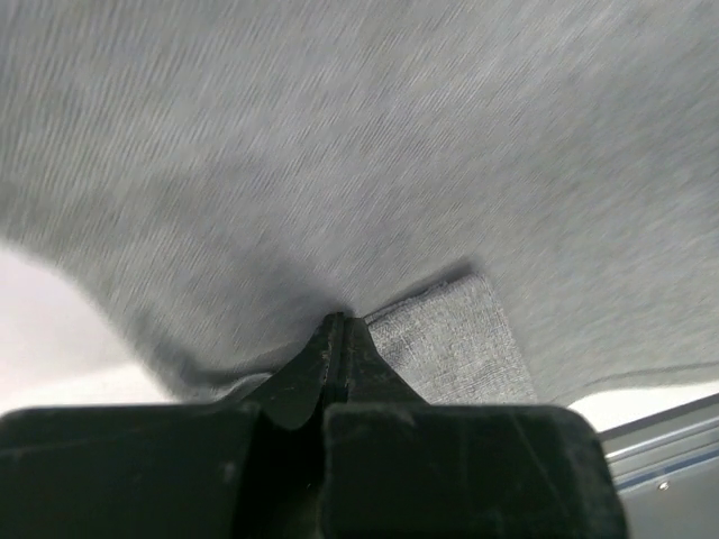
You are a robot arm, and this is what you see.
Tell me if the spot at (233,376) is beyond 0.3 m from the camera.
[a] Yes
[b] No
[b] No
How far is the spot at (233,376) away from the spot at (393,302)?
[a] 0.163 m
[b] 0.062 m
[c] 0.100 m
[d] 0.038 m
[b] 0.062 m
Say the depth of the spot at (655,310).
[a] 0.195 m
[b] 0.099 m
[a] 0.195 m
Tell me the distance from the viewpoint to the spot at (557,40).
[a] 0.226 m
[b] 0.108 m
[b] 0.108 m
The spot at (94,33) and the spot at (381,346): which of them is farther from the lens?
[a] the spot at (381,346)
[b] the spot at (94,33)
[a] the spot at (381,346)
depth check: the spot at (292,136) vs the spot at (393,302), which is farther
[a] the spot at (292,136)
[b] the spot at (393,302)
[b] the spot at (393,302)
